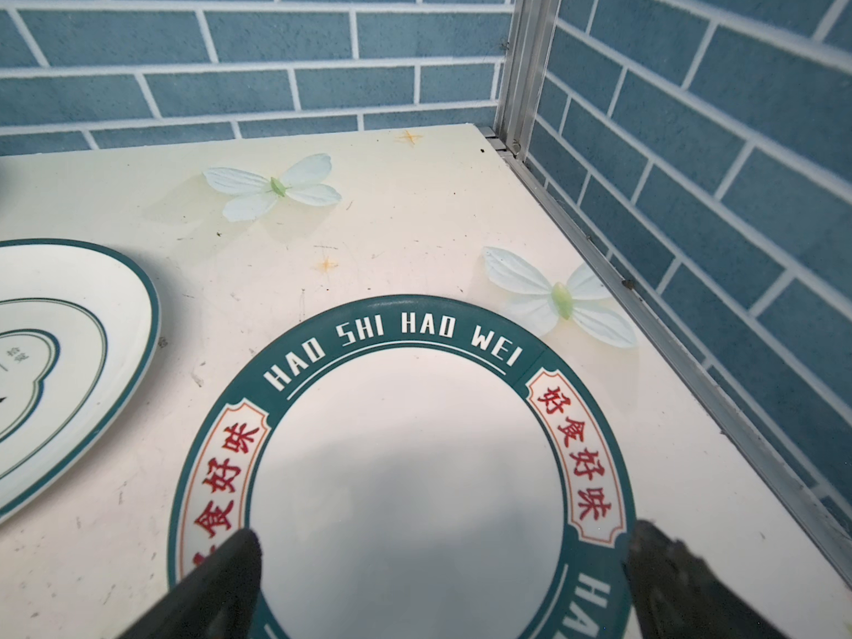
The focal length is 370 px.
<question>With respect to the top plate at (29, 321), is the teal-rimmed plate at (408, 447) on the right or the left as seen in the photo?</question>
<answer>right</answer>
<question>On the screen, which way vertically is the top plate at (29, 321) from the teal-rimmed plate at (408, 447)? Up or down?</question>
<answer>up</answer>
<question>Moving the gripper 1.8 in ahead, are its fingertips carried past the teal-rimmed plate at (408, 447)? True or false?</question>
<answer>false</answer>
